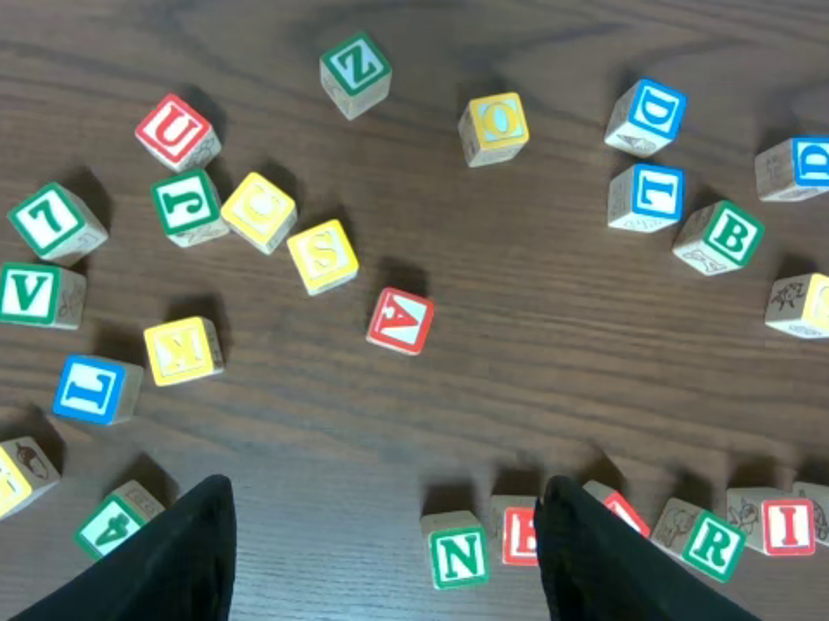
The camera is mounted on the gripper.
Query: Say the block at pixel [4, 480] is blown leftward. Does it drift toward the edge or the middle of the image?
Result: The edge
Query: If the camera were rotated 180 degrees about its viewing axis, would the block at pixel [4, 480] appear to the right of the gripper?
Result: Yes
